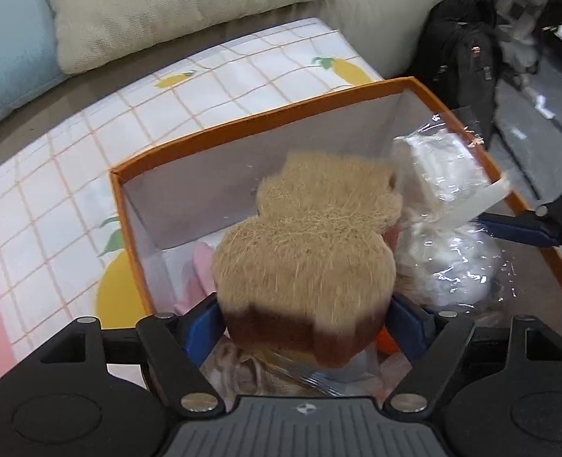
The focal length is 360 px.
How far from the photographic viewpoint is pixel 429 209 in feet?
0.566

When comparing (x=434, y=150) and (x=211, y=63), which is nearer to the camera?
(x=434, y=150)

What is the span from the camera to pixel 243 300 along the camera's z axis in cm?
12.3

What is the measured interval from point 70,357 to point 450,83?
0.748 m

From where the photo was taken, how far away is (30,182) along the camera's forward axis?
0.294 meters

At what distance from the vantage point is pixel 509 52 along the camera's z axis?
1004mm

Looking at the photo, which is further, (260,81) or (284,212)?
(260,81)

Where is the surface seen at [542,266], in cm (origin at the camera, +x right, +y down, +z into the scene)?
(15.9, 2.6, 17.3)

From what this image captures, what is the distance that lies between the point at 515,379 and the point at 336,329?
0.065 meters

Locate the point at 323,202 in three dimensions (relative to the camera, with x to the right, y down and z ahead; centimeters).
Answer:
(1.8, -1.1, 15.0)

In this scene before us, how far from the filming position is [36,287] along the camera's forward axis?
9.98 inches

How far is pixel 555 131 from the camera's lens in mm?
970

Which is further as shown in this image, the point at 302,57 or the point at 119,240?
the point at 302,57

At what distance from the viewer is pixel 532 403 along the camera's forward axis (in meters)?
0.049

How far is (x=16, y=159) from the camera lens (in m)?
0.308

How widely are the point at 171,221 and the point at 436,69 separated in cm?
63.6

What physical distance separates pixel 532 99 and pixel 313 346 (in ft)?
4.647

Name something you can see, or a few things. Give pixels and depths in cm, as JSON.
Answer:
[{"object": "fuzzy tan sponge", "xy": [304, 239], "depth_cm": 13.5}, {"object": "orange-rimmed box", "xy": [256, 120], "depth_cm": 19.5}]
